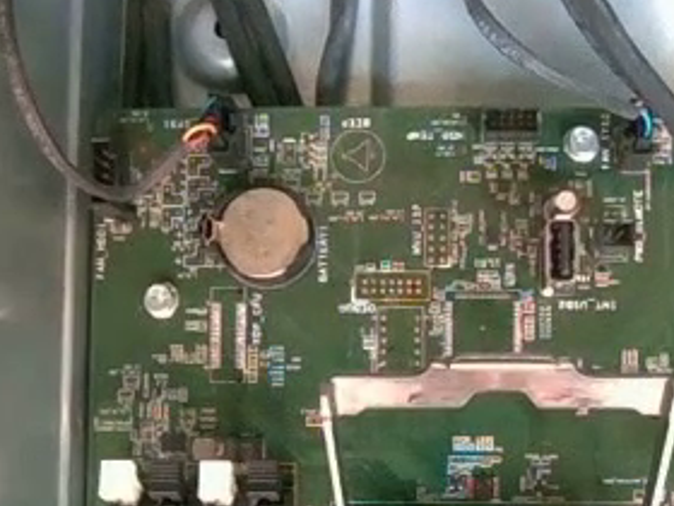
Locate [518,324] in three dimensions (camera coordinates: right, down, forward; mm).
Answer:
(41, 16, 211)

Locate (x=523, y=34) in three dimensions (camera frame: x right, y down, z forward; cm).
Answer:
(4.6, -5.2, 23.7)

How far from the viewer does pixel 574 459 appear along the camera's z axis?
203mm

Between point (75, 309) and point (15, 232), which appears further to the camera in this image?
point (75, 309)

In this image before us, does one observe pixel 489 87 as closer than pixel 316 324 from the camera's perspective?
No

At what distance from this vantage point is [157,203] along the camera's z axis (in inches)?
8.94

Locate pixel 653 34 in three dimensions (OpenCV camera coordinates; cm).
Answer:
(7.6, -5.2, 23.2)

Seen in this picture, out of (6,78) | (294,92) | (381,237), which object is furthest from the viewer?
(294,92)

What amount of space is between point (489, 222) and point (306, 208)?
41mm

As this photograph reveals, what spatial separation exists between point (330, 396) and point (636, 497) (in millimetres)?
71

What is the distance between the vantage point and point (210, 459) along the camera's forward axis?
0.213 metres

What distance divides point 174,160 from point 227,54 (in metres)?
0.047

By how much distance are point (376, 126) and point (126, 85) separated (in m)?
0.064

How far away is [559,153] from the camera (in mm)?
217

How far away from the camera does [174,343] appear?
220 mm

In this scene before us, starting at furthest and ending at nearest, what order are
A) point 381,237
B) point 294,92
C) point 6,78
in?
point 294,92
point 381,237
point 6,78

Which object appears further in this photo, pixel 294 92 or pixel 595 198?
pixel 294 92

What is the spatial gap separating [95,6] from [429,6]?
7.8 centimetres

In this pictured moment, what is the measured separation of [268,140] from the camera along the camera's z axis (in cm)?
22.6

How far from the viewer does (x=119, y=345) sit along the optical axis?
0.726ft

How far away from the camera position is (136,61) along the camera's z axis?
24.7cm

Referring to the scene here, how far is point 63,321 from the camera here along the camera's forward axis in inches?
8.53

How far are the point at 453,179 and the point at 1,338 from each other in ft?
0.329
